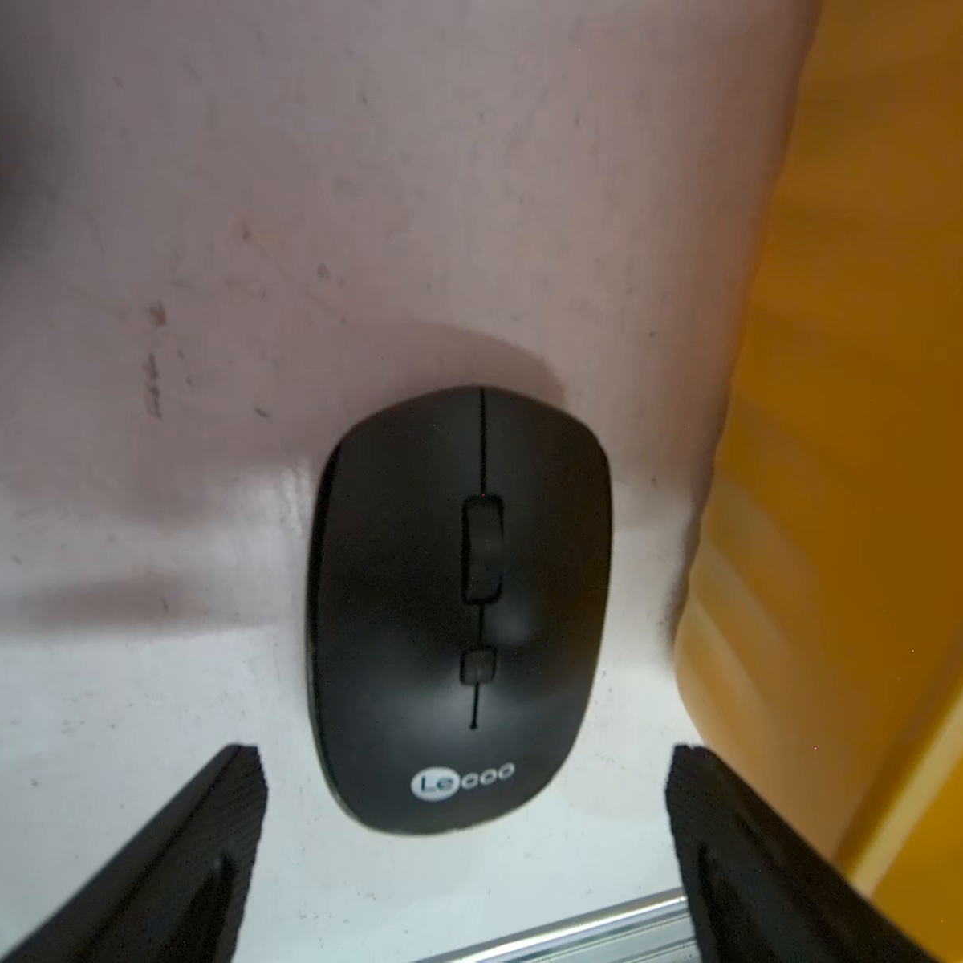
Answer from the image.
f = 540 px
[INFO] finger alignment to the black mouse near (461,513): 0 millimeters to the right, 43 millimeters up.
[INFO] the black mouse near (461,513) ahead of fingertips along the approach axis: 14 millimeters.
